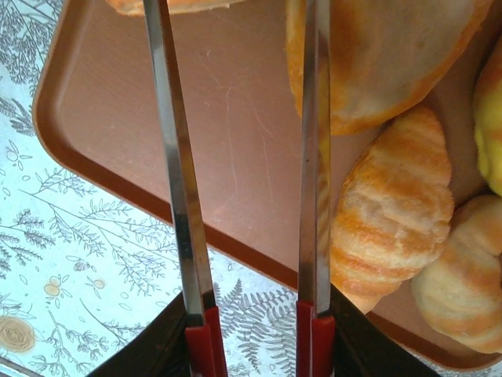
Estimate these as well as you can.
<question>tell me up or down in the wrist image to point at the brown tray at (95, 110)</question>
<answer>Up from the camera's view.</answer>
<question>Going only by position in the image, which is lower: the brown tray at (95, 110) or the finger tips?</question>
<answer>The finger tips are lower in the image.</answer>
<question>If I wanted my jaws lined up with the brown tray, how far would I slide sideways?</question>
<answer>Approximately 106 millimeters left.</answer>
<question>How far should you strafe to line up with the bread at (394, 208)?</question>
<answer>It's 76 millimeters right.</answer>
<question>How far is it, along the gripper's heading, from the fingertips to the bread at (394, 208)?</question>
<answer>Approximately 73 millimeters.</answer>
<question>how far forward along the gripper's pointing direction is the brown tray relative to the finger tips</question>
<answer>About 132 millimeters.</answer>
